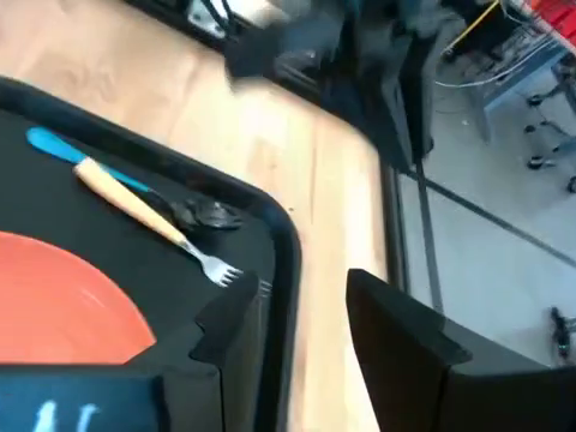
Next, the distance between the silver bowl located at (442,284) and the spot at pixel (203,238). Silver bowl not found.
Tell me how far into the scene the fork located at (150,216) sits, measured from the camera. Roughly 34.2 centimetres.
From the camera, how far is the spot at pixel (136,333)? Roughly 27.4 centimetres.
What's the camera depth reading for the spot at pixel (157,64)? Roughly 44.3 centimetres.
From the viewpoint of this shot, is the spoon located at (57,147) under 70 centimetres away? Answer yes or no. Yes.
